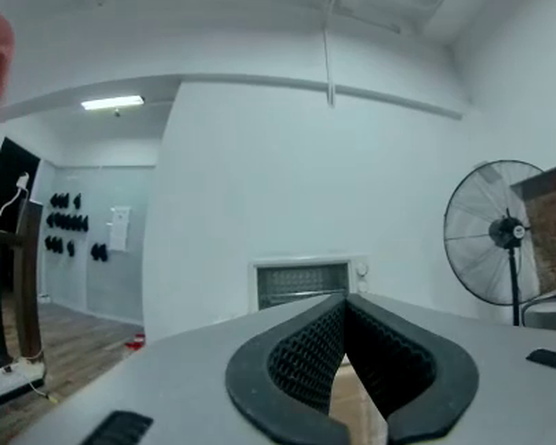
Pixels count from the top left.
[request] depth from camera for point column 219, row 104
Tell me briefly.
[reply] Estimated at 115 centimetres.
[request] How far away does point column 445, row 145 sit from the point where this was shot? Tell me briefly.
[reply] The camera is 113 centimetres from point column 445, row 145.
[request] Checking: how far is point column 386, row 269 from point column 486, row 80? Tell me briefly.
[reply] I get 181 centimetres.
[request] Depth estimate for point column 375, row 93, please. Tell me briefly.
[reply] It's about 114 centimetres away.
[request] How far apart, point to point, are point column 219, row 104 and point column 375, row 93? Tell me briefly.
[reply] Around 104 centimetres.
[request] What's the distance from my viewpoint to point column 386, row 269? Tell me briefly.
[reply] Point column 386, row 269 sits about 103 centimetres away.
